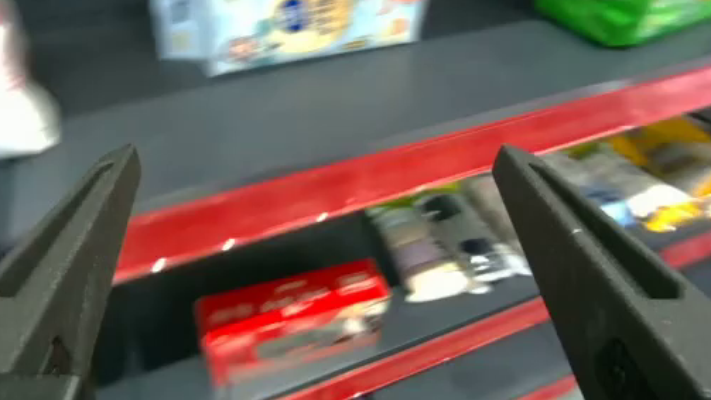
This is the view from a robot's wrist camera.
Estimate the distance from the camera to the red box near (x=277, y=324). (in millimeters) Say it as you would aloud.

Five hundred eighty-eight millimetres

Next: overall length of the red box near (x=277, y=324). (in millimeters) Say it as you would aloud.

Two hundred forty-five millimetres

